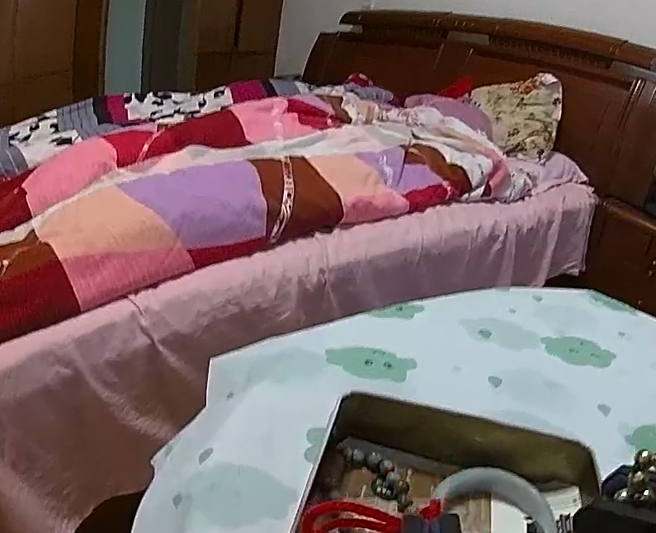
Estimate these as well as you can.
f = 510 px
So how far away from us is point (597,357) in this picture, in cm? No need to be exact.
~40cm
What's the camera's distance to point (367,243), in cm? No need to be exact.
~104cm
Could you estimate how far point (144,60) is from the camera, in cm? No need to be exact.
~360cm
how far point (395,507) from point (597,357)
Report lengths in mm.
~259mm
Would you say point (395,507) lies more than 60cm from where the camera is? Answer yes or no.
no
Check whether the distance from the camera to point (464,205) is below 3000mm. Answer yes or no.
yes
